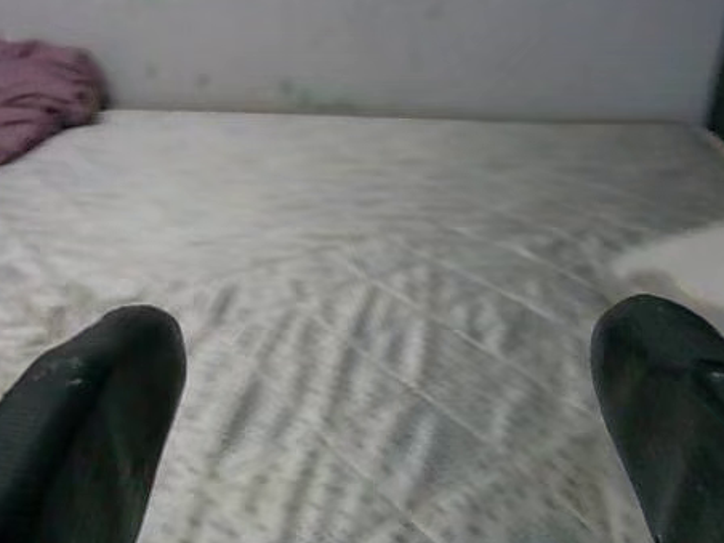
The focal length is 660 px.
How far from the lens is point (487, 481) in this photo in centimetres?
45.2

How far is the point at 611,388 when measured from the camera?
99 mm

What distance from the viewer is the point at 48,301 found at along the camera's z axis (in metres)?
0.68

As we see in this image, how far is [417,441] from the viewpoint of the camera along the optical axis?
19.20 inches

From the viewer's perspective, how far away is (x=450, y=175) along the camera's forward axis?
3.351 feet

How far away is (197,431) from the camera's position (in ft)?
1.62

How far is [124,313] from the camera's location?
0.306ft

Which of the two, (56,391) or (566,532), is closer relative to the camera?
(56,391)

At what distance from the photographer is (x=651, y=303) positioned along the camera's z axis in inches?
3.76

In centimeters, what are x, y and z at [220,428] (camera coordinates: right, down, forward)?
(-11.0, 12.2, 49.7)

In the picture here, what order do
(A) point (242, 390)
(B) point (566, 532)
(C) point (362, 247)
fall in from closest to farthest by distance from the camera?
(B) point (566, 532), (A) point (242, 390), (C) point (362, 247)

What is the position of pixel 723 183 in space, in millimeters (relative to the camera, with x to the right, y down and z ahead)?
(535, -130, 977)

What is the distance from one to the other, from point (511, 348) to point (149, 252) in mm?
450

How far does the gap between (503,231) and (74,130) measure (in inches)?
35.85

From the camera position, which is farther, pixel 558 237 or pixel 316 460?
pixel 558 237

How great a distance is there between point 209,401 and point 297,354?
9.5 cm

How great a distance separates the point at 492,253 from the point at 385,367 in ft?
0.88

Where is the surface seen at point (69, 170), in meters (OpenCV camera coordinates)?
(-0.482, -0.166, 1.074)

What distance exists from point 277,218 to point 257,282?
0.18 metres

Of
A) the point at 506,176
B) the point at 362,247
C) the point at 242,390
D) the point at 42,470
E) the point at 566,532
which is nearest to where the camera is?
the point at 42,470

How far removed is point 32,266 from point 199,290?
0.22m

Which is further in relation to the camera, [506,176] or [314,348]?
[506,176]

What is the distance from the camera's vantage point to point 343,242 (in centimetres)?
80.8
